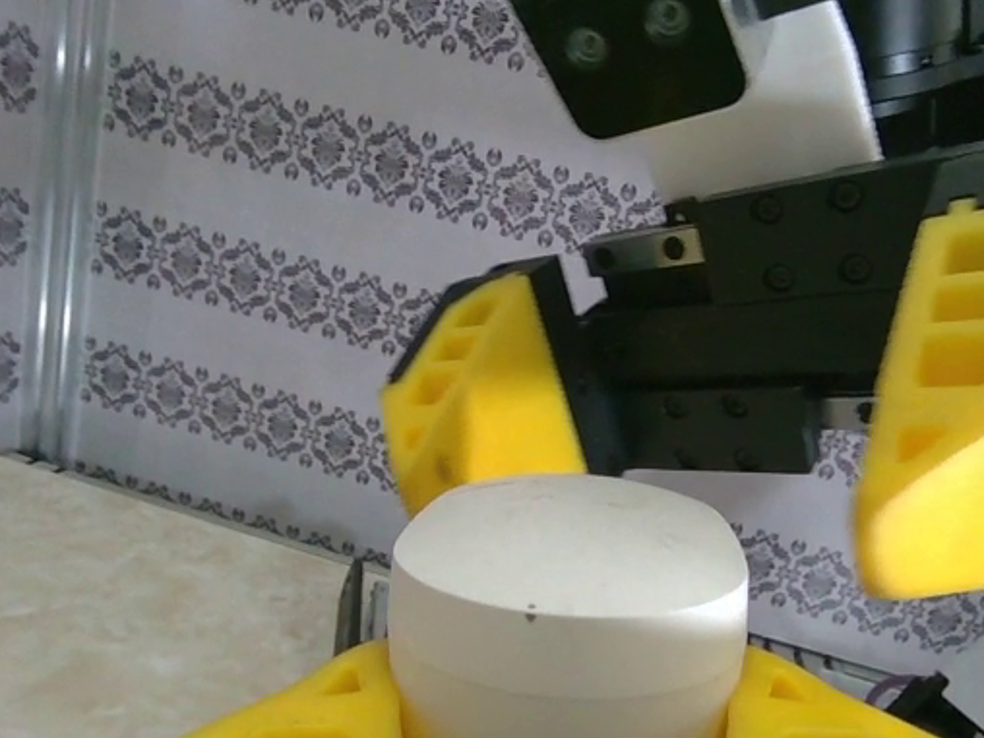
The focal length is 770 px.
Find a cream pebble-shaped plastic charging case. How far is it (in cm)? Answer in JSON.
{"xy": [570, 628], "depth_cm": 6.7}
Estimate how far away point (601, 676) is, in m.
0.068
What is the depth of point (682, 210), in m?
0.178
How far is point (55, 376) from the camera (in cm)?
74.8
